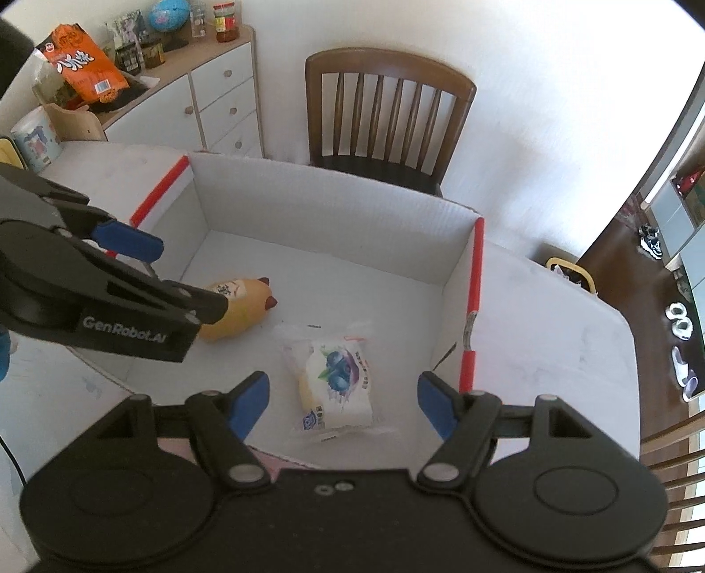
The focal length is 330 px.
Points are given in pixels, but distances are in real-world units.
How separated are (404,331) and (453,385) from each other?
11.5cm

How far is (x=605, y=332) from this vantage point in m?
0.324

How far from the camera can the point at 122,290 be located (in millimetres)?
87

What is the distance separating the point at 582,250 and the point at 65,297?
4.341 feet

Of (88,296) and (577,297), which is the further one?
(577,297)

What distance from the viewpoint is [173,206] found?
268mm

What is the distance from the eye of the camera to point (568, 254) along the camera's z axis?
1.040m

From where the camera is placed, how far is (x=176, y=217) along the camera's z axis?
27.8cm

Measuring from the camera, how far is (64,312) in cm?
6.5

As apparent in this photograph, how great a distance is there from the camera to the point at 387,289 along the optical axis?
32.7 centimetres

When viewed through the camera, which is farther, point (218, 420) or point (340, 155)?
point (340, 155)

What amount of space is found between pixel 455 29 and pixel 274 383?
2.903 ft

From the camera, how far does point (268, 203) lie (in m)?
0.299

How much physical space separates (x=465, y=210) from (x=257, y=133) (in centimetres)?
104.0

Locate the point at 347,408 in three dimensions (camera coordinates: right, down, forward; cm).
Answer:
(-0.3, 8.4, 21.9)

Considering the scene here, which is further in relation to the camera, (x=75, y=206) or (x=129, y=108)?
(x=129, y=108)

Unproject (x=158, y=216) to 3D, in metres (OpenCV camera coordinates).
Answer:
(-0.169, -0.063, 0.249)

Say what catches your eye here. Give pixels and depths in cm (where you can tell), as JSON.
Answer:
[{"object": "orange bag", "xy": [82, 64]}, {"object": "white drawer cabinet", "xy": [222, 103], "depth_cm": 80.8}, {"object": "paper roll", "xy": [35, 140]}]
